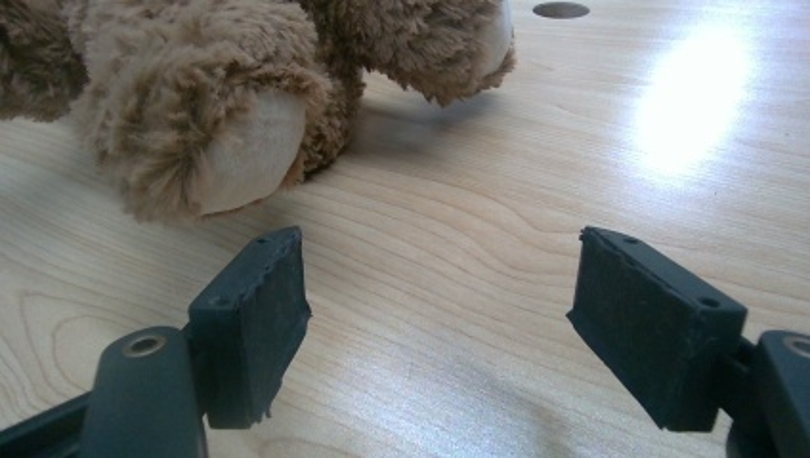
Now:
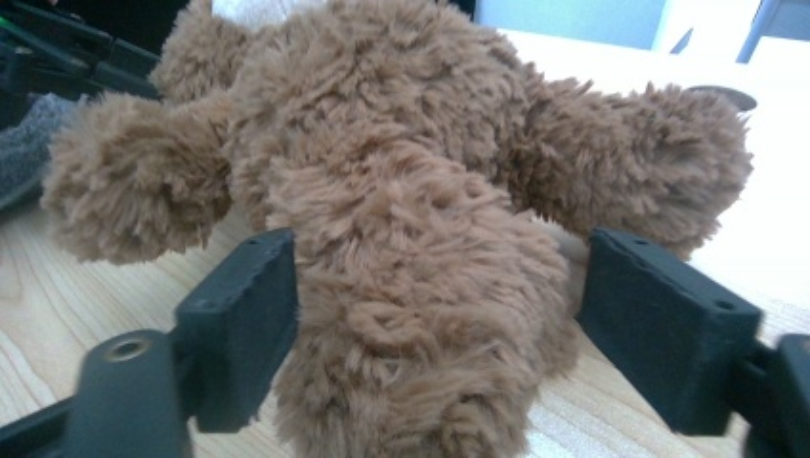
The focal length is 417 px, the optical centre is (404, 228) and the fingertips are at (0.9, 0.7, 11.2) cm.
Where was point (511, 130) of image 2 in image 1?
out of view
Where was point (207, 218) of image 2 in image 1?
[59, 80]
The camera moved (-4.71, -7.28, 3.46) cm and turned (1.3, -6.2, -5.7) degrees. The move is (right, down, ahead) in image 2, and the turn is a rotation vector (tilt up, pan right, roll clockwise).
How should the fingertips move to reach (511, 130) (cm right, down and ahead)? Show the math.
Same point in image 1: out of view, so can't triangulate
Depth by eye: about 17.0 cm
Right of the camera = (x - centre x) * depth / focal length = (511 - 404) * 17.0 / 417 = 4.4 cm
Down from the camera = (y - centre y) * depth / focal length = (130 - 228) * 17.0 / 417 = -4.0 cm
Offset = (right, down, depth) - fingertips = (4.4, -4.0, 17.0) - (0.9, 0.7, 11.2) = (3.5, -4.7, 5.8) cm
Would closing now pinch that exact spot? no
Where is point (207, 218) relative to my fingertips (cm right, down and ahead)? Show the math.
Same point in image 1: (59, 80)
Lens distortion: small
Without the rotation = (59, 80) rotated by (-1.3, 6.2, 5.7) degrees = (145, 73)
Disparity in y = 73 - 218 = -145 px
Pixels from centre = 73 - 228 = -155 px
Depth = (focal length * move down - pixels from centre * move ahead) / disparity = (417 * (-7.28) - (-155) * 3.46) / (-145) = (-3035.76 - (-536.3)) / (-145) = -2499.46 / (-145) = 17.2 cm
Right of the camera = (x - centre x) * depth / focal length = (207 - 404) * 17.2 / 417 = -8.1 cm
Down from the camera = (y - centre y) * depth / focal length = (218 - 228) * 17.2 / 417 = -0.4 cm
Offset = (right, down, depth) - fingertips = (-8.1, -0.4, 17.2) - (0.9, 0.7, 11.2) = (-9.0, -1.1, 6.0) cm
Would closing now pinch that exact spot? no
